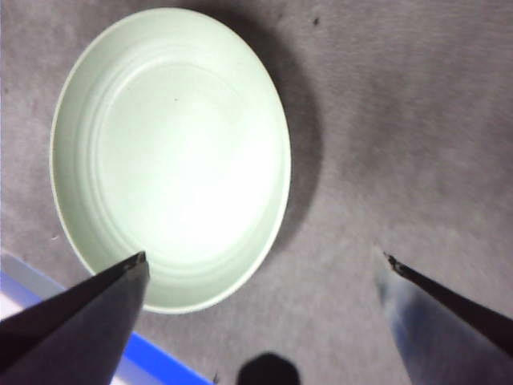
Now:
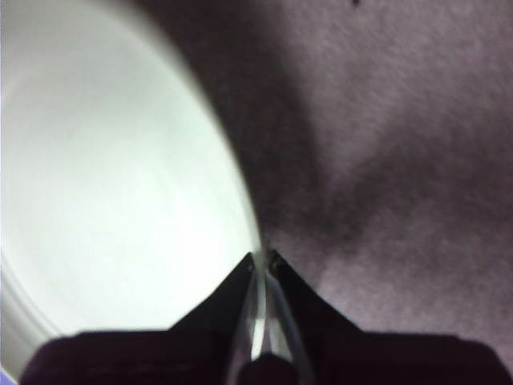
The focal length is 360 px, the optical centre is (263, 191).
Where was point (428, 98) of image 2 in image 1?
[358, 69]
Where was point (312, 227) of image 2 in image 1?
[301, 154]
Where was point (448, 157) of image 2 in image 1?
[372, 100]
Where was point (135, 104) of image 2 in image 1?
[190, 92]
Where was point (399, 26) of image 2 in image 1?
[340, 33]
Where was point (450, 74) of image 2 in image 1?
[368, 55]
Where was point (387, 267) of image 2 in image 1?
[346, 170]
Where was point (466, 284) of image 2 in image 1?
[390, 170]
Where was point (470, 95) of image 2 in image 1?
[379, 64]
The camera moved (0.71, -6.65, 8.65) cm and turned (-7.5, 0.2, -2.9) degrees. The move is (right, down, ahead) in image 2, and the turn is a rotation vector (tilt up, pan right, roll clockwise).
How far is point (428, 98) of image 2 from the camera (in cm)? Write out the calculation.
In image 1: (358, 69)
Lens distortion: small
Without the rotation = (358, 69) rotated by (7.5, -0.2, 2.9) degrees = (369, 19)
Shift in y = 19 − 98 = -79 px
Pixels from centre = 19 − 191 = -172 px
Depth = (focal length × move down − pixels from centre × move ahead) ÷ shift = (360 × (-6.65) − (-172) × 8.65) ÷ (-79) = (-2394 − (-1487.8)) ÷ (-79) = -906.2 ÷ (-79) = 11.5 cm
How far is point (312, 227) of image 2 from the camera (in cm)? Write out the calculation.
In image 1: (301, 154)
Lens distortion: small
Without the rotation = (301, 154) rotated by (7.5, -0.2, 2.9) degrees = (304, 107)
Shift in y = 107 − 227 = -120 px
Pixels from centre = 107 − 191 = -84 px
Depth = (focal length × move down − pixels from centre × move ahead) ÷ shift = (360 × (-6.65) − (-84) × 8.65) ÷ (-120) = (-2394 − (-726.6)) ÷ (-120) = -1667.4 ÷ (-120) = 13.9 cm
